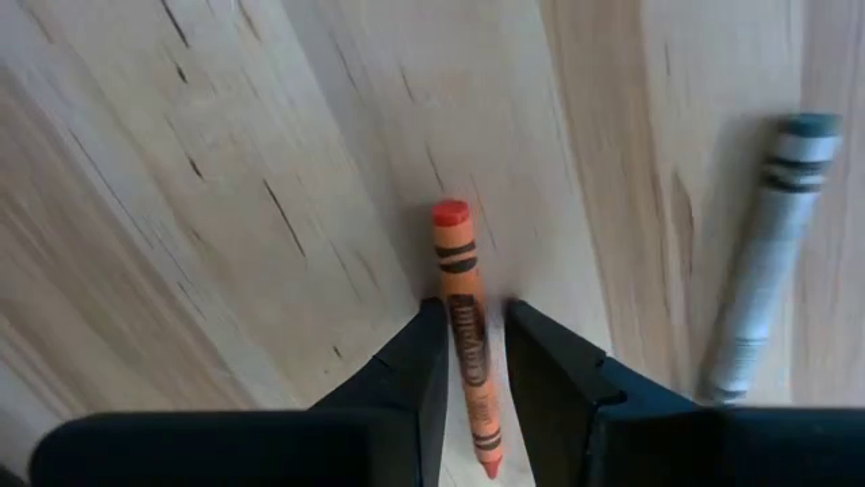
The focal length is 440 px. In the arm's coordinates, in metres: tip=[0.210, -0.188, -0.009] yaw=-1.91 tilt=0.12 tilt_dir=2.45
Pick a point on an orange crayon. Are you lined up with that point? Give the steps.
Orange crayon: at (458, 257)
Spot straight below the gripper: (482, 318)
Gap right in the image ≈ -0.006 m
Gap up in the image ≈ 0.020 m
Image right, in the arm's axes = (cos(yaw), sin(yaw)) = (cos(-1.91), sin(-1.91)) = (-0.333, -0.943)
Image up, in the arm's axes = (-sin(yaw), cos(yaw)) = (0.943, -0.333)
Move = gap right × image right + gap up × image up = -0.006 × (-0.333, -0.943) + 0.020 × (0.943, -0.333) = (0.021, -0.001) m
Goal = tip + move = (0.210, -0.188) + (0.021, -0.001) = (0.231, -0.189) m
Distance to move = √(0.021² + (-0.001)²) = 0.021 m
Lined up (within 0.02 m)? 0.021 ≥ 0.02, so no
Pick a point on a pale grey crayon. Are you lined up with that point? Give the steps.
Pale grey crayon: at (760, 257)
Spot straight below the gripper: (482, 318)
Gap right in the image ≈ 0.062 m
Gap up in the image ≈ 0.019 m
Image right, in the arm's axes = (cos(yaw), sin(yaw)) = (cos(-1.91), sin(-1.91)) = (-0.333, -0.943)
Image up, in the arm's axes = (-sin(yaw), cos(yaw)) = (0.943, -0.333)
Move = gap right × image right + gap up × image up = 0.062 × (-0.333, -0.943) + 0.019 × (0.943, -0.333) = (-0.003, -0.065) m
Goal = tip + move = (0.210, -0.188) + (-0.003, -0.065) = (0.207, -0.253) m
Distance to move = √((-0.003)² + (-0.065)²) = 0.065 m
Lined up (within 0.02 m)? 0.065 ≥ 0.02, so no
